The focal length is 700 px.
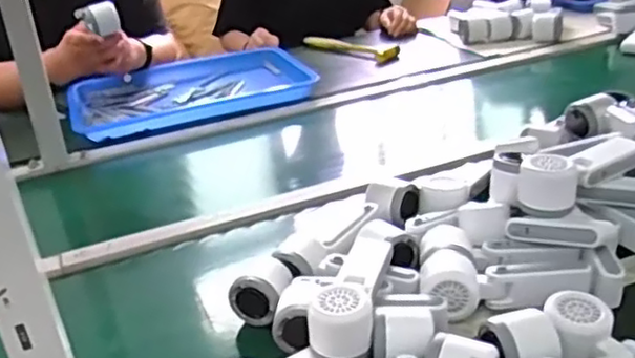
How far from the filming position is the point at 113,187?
4.169ft

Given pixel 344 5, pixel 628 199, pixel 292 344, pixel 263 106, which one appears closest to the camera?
pixel 292 344

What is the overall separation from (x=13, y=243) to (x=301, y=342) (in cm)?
29.0

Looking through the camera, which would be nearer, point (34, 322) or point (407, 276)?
point (34, 322)

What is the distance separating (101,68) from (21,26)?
0.910ft

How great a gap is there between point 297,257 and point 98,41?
72.9cm

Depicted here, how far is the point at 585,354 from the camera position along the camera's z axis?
61.6 cm

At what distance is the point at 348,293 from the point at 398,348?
63 millimetres

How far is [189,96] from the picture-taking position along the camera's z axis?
4.663 feet

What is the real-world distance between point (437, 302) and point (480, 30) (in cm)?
101.2

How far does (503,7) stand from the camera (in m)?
1.60

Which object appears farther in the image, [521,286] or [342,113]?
[342,113]

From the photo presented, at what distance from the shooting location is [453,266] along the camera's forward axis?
71.3 centimetres

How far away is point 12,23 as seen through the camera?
1.06 m

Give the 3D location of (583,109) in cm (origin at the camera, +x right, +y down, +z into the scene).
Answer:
(36.1, -9.4, 97.5)

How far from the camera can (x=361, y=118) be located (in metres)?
2.09

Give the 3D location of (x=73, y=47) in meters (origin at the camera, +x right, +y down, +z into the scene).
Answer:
(-0.463, -0.250, 1.317)

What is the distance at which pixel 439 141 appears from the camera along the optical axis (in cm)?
200.0

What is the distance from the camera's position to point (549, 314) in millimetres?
636

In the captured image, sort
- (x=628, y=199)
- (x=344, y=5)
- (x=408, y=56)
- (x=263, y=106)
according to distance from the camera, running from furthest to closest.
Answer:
(x=344, y=5) > (x=408, y=56) > (x=263, y=106) > (x=628, y=199)

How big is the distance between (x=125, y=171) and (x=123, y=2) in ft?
1.89

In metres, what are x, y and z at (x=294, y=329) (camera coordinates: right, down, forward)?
(-0.022, 0.144, 0.671)

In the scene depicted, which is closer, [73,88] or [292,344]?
[292,344]
